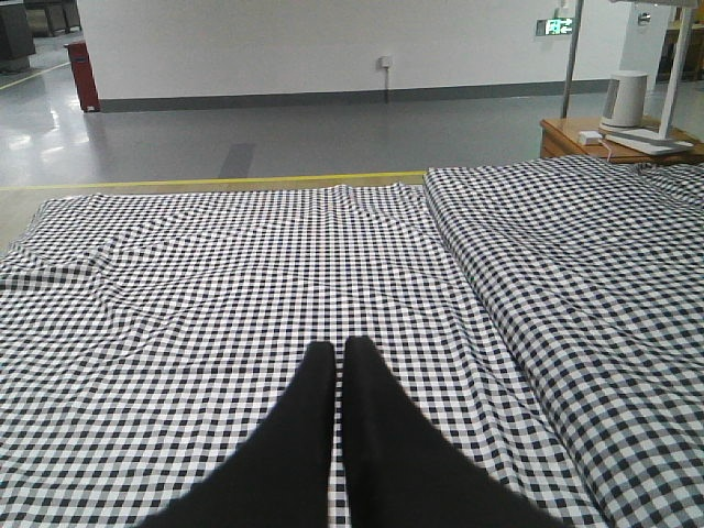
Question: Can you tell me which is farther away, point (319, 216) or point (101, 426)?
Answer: point (319, 216)

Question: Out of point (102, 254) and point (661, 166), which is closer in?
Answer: point (102, 254)

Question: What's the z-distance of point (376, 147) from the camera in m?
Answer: approximately 3.48 metres

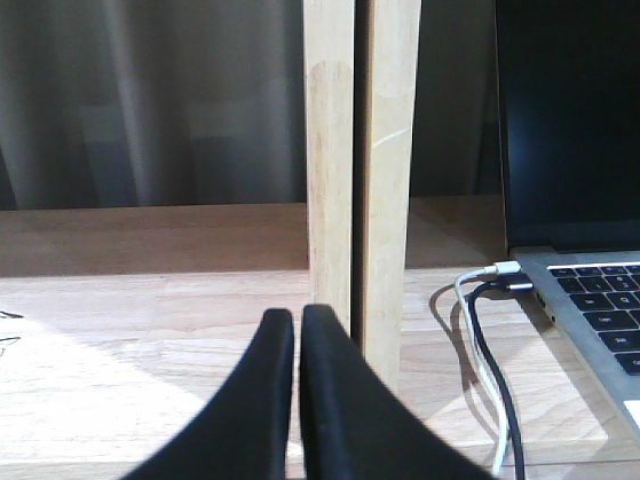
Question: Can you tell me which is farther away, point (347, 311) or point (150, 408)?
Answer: point (150, 408)

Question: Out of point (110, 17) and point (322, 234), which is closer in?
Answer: point (322, 234)

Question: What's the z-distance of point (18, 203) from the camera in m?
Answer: approximately 0.60 metres

